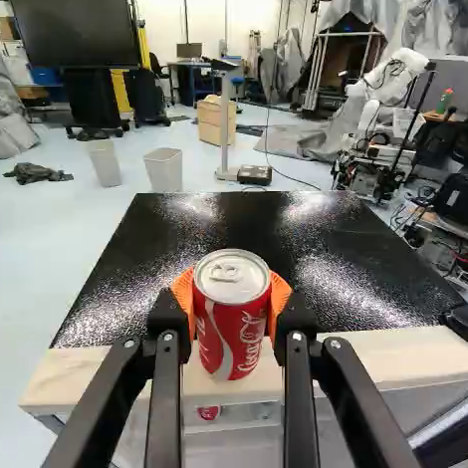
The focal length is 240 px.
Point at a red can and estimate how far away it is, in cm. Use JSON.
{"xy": [232, 278], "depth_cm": 17.1}
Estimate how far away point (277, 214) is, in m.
0.450
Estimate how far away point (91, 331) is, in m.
0.253
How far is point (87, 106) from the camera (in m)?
3.641
